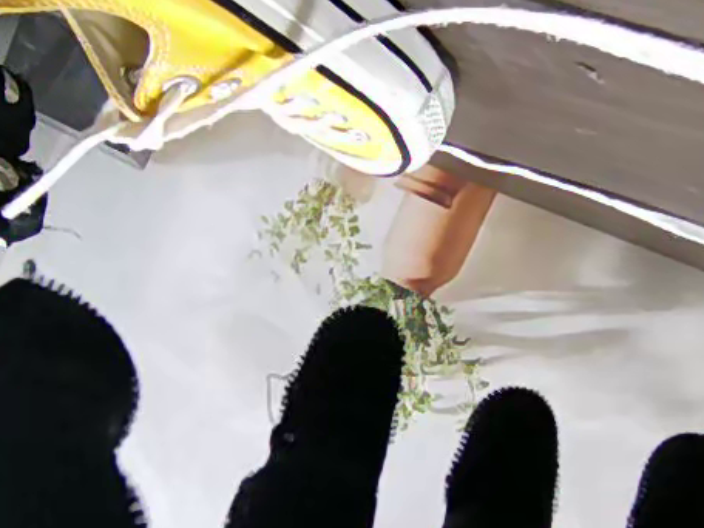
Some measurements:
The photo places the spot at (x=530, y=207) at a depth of 0.64 m.
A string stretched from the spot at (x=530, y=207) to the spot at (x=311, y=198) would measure 0.22 m.
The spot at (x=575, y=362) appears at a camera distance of 0.59 m.
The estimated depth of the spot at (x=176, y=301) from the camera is 0.84 m.
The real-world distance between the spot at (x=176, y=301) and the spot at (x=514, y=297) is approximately 0.36 m.
